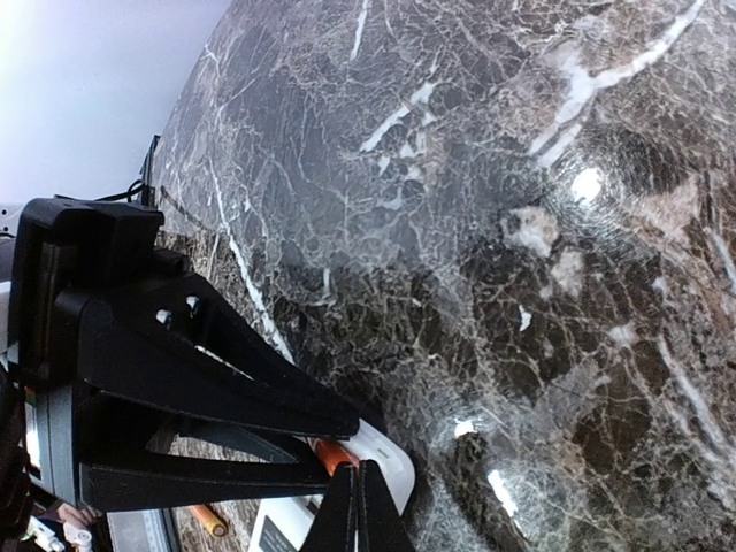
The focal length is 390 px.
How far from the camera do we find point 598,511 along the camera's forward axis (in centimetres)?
6.7

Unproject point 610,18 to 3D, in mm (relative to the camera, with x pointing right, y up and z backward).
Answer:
(70, 72, -78)

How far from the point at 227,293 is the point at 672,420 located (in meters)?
0.21

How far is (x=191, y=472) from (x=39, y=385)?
0.160ft

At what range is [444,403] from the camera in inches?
4.10

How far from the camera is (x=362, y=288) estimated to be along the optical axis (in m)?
0.14

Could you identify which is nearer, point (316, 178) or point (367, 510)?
point (367, 510)

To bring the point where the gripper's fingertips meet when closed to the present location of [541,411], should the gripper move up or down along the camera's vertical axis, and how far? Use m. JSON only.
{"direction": "up", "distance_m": 0.020}

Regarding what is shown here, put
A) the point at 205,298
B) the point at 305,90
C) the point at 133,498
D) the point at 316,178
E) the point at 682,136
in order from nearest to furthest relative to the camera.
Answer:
the point at 682,136, the point at 133,498, the point at 205,298, the point at 316,178, the point at 305,90

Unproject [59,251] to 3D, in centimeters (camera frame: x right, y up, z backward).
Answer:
(-7.3, 0.6, -7.8)

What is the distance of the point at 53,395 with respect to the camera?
7.9cm

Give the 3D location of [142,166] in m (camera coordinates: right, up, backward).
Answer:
(-0.368, 0.189, -0.588)

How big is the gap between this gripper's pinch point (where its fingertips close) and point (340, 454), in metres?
0.02

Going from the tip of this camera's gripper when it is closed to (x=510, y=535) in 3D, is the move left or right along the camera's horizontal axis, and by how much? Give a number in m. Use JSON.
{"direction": "right", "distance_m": 0.039}

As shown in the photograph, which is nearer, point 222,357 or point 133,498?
point 133,498

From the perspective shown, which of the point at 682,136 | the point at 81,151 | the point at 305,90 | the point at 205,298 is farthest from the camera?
the point at 81,151

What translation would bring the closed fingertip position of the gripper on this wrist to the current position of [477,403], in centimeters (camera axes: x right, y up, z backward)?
(3.1, 1.9, -0.3)

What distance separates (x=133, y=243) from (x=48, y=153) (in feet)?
1.96

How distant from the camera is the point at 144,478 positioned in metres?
0.09

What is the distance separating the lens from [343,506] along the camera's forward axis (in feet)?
0.23

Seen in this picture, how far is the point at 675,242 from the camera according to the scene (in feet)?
0.21

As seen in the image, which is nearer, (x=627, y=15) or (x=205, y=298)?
(x=627, y=15)

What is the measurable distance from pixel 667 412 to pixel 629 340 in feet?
0.06

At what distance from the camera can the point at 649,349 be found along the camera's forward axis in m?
0.07

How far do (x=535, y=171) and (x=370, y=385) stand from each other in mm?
82

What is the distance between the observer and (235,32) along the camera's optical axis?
0.34 m
